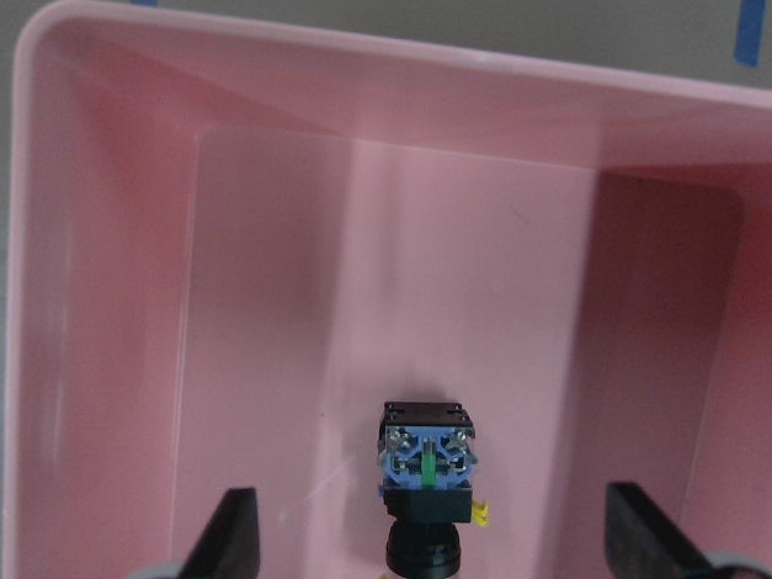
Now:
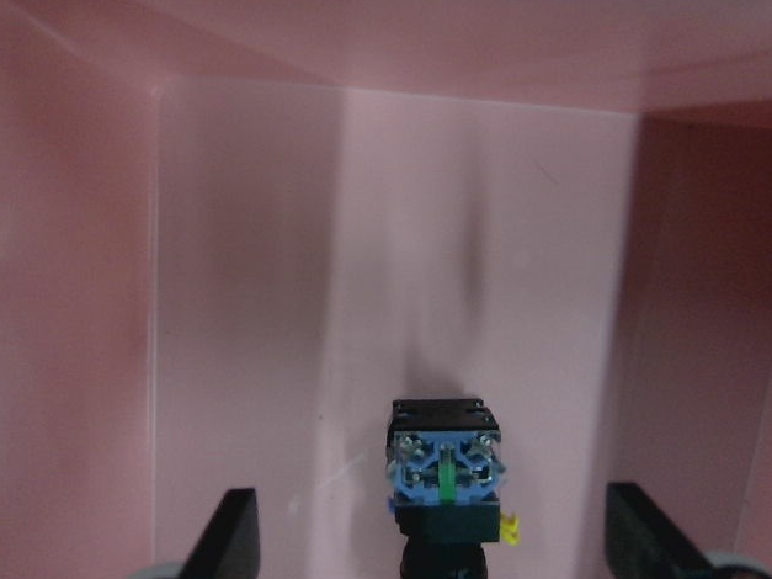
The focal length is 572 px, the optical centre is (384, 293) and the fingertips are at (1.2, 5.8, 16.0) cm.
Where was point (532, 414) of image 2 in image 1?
[503, 417]
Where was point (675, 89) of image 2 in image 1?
[624, 153]
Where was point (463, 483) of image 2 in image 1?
[442, 471]
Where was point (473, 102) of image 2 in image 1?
[461, 155]
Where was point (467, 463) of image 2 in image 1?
[445, 455]
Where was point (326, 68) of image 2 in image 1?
[340, 124]
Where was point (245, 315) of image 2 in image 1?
[261, 328]
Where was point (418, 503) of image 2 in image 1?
[404, 487]
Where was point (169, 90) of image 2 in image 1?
[208, 136]
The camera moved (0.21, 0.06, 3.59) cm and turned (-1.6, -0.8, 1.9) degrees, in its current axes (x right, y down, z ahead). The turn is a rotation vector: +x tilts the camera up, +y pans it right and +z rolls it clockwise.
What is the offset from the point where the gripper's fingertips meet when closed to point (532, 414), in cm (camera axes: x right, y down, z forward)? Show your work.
Match in image 1: (503, 417)
Lens distortion: small
With the camera's turn undone = (503, 417) rotated by (1.6, 0.8, -1.9) degrees = (514, 397)
Disparity in x = 514 - 532 = -18 px
Pixels from centre = 514 - 384 = 130 px
Depth = (focal length · move right - pixels from centre · move ahead) / disparity = (572 · 0.21 - 130 · 3.59) / (-18) = (120.12 - 466.7) / (-18) = -346.58 / (-18) = 19.3 cm
Right of the camera = (x - centre x) · depth / focal length = (532 - 384) · 19.3 / 572 = 5.0 cm
Down from the camera = (y - centre y) · depth / focal length = (414 - 293) · 19.3 / 572 = 4.1 cm
From the fingertips = (right, down, depth) - fingertips = (5.0, 4.1, 19.3) - (1.2, 5.8, 16.0) = (3.8, -1.7, 3.3) cm
Between the fingers? no
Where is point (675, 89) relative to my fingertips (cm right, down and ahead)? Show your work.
Match in image 1: (624, 153)
Lens distortion: small
With the camera's turn undone = (624, 153) rotated by (1.6, 0.8, -1.9) degrees = (630, 127)
Disparity in x = 630 - 675 = -45 px
Pixels from centre = 630 - 384 = 246 px
Depth = (focal length · move right - pixels from centre · move ahead) / disparity = (572 · 0.21 - 246 · 3.59) / (-45) = (120.12 - 883.14) / (-45) = -763.02 / (-45) = 17.0 cm
Right of the camera = (x - centre x) · depth / focal length = (675 - 384) · 17.0 / 572 = 8.6 cm
Down from the camera = (y - centre y) · depth / focal length = (89 - 293) · 17.0 / 572 = -6.1 cm
From the fingertips = (right, down, depth) - fingertips = (8.6, -6.1, 17.0) - (1.2, 5.8, 16.0) = (7.4, -11.9, 1.0) cm
Between the fingers? no
